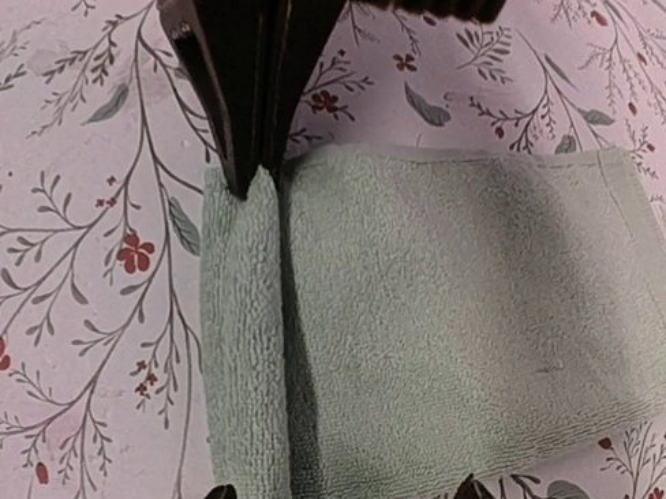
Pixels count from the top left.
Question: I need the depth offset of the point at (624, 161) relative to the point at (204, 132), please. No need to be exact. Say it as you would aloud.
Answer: thirty-two millimetres

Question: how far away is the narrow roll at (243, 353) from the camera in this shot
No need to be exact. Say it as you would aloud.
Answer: one hundred thirty-four millimetres

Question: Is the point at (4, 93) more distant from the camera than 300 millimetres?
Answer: no

